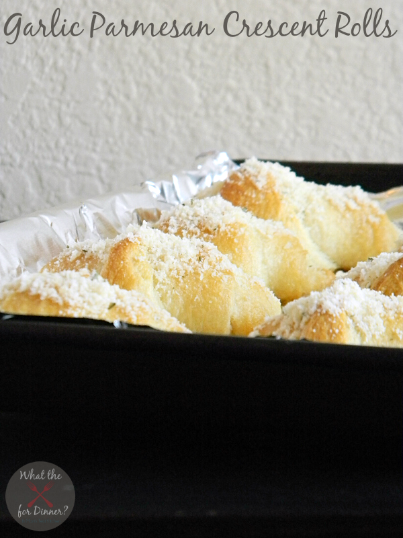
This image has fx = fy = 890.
the baked crescent roll located at 178,279 z-depth (inches) = 15
